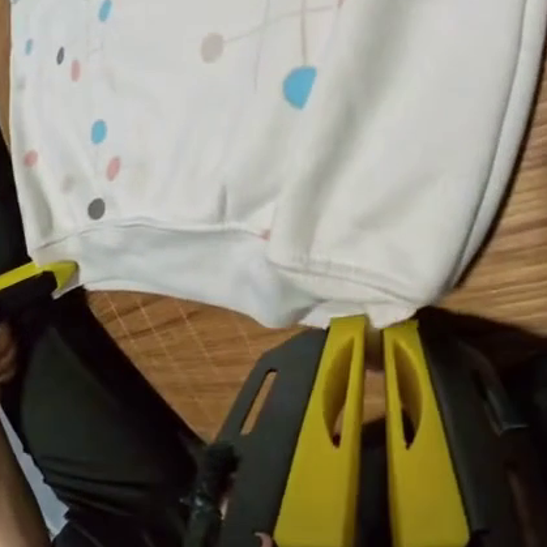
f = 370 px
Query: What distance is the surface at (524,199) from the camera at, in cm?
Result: It's roughly 12.4 cm from the lens.
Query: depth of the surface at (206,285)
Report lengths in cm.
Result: That's 25.3 cm.
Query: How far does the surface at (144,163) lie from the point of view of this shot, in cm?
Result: It's 25.9 cm away.
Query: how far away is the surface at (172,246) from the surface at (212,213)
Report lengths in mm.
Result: About 58 mm, straight-line.
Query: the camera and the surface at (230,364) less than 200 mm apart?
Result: no
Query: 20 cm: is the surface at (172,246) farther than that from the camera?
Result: yes
